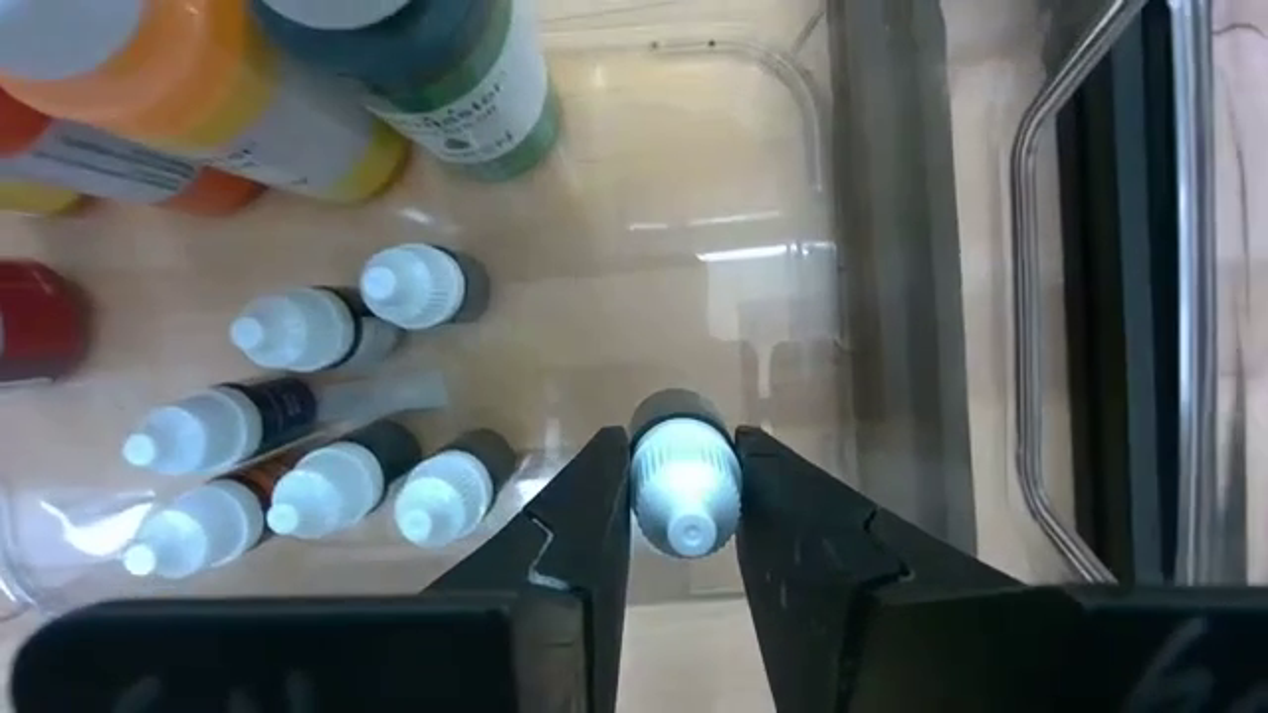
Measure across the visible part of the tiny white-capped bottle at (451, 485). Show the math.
Real span ~ 1.7 cm
Endpoints: (425, 460), (483, 517)
Span in the image = sqrt((483 - 425)**2 + (517 - 460)**2) = 81 px
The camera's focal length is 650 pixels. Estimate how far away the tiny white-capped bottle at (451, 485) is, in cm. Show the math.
Distance from the camera = focal length * real span / span in the image = 650 * 1.7 / 81 = 13.6 cm
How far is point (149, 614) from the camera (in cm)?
3.4
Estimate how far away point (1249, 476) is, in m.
0.170
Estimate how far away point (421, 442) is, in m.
0.173
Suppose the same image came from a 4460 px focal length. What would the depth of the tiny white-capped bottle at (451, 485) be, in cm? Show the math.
Distance from the camera = focal length * real span / span in the image = 4460 * 1.7 / 81 = 93.6 cm
